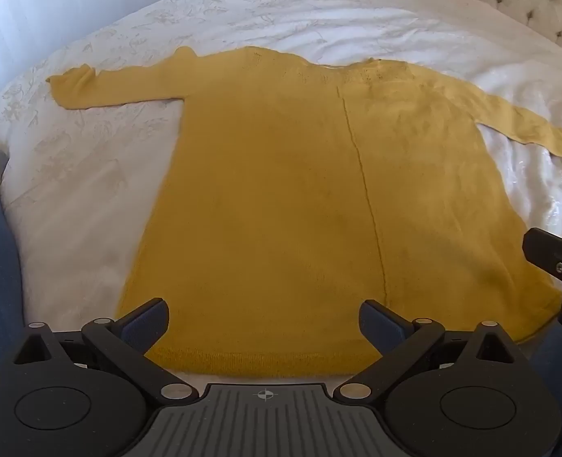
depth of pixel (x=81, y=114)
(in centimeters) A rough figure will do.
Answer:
40 cm
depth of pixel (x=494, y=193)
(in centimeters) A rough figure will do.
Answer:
29 cm
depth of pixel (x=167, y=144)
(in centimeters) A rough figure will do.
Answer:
34 cm
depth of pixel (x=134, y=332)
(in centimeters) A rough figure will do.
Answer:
10 cm
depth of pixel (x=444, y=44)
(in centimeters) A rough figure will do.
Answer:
55 cm
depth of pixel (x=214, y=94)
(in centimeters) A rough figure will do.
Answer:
39 cm
